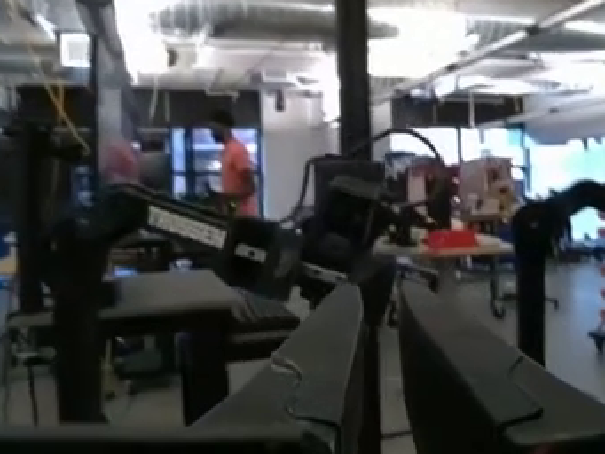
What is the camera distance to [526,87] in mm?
5561

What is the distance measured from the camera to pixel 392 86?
17.604 ft

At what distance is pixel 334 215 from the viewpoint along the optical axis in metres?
0.522

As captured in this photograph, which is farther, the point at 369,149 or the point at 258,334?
the point at 258,334

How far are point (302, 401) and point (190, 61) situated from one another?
5414mm

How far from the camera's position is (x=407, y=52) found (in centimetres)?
504.6

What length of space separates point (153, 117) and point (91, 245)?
4.901m

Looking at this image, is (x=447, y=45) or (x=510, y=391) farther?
(x=447, y=45)

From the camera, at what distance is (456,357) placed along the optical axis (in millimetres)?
75

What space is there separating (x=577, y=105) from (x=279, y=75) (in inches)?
117.81

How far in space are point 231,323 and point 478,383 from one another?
1.207 m

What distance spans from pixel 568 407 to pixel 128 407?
3.481m

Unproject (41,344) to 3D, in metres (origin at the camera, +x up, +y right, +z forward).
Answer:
(-0.229, -0.505, 1.148)

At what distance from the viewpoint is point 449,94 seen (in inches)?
217.72

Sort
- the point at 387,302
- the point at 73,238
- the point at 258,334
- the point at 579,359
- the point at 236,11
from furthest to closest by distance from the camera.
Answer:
the point at 236,11 → the point at 579,359 → the point at 258,334 → the point at 73,238 → the point at 387,302

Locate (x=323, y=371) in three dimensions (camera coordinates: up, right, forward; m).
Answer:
(-0.018, 0.003, 0.071)

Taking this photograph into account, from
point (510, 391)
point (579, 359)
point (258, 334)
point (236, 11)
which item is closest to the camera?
point (510, 391)

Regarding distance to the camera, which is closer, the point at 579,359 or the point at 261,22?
the point at 579,359

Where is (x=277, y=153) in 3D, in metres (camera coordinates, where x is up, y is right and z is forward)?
(0.681, -0.223, 5.330)

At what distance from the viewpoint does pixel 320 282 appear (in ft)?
1.648

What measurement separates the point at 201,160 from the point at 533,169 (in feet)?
10.399

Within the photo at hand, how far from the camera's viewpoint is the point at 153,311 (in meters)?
1.188

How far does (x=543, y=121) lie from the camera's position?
5.585 m
